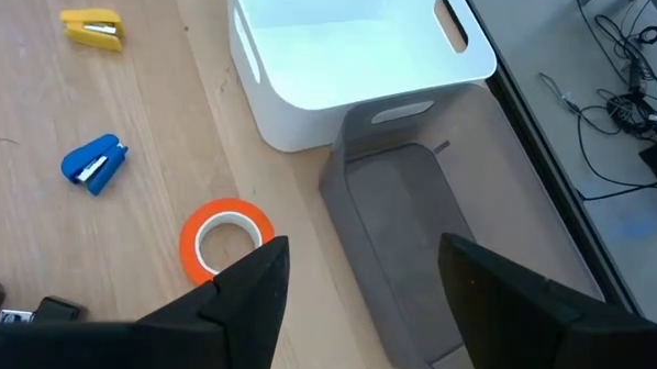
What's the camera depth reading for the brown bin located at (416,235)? 30.6 cm
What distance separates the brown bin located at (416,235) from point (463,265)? 22.3 cm
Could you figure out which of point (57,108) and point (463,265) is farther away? point (57,108)
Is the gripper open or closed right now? The gripper is open, with a wide gap between its two fingers.
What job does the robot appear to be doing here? Possibly sorting desk items into bins.
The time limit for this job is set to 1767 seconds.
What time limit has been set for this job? The time limit is 1767 seconds.
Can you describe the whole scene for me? A wooden table seen from above holds a yellow stapler, a blue stapler, a roll of orange tape and part of a dark object at the left edge. Two open plastic bins, one white and one grayish, sit beside them. Black gripper fingers reach in from the bottom, and tangled black cables lie on a gray surface at the upper right.
